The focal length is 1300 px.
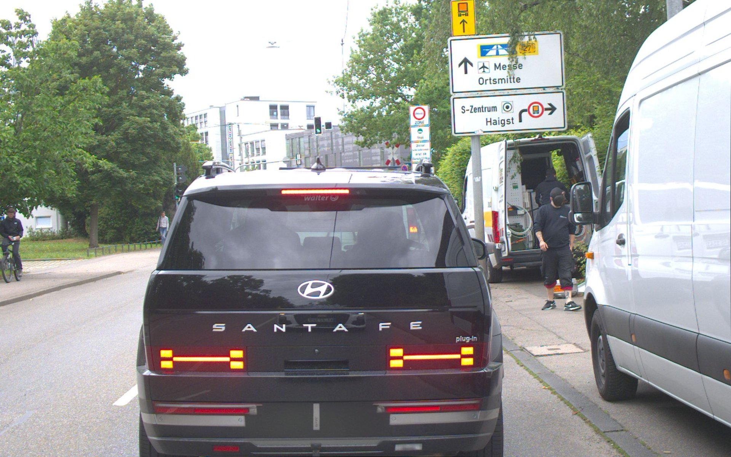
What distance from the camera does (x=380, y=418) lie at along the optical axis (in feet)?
19.6

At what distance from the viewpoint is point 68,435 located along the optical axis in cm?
881

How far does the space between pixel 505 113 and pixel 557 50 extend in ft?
4.63

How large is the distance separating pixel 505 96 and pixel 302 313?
17411 mm

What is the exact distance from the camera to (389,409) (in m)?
6.02

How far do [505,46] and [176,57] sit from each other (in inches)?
1505

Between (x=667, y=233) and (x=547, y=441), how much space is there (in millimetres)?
1705

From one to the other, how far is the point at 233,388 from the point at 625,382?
4.23m

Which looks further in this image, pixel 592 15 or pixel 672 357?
pixel 592 15

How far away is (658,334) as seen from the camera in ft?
25.9

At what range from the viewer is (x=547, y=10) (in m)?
25.5

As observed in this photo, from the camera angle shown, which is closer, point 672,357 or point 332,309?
point 332,309

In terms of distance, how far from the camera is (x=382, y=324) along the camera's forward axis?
6.04 metres

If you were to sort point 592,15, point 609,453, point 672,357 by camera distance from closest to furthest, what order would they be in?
point 672,357
point 609,453
point 592,15

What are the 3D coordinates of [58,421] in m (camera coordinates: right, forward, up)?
(-2.18, 9.33, -1.40)

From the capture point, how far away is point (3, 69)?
32.5 m

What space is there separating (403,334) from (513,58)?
17.3m

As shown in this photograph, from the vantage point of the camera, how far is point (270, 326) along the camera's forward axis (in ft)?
19.9

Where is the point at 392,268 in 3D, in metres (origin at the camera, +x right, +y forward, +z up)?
(0.14, 6.09, -0.21)

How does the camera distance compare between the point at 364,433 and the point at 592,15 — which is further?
the point at 592,15

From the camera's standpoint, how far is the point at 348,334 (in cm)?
581

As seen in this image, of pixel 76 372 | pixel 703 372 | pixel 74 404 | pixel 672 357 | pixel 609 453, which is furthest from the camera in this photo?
pixel 76 372

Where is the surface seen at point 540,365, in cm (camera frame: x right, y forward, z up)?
(169, 1242, -133)
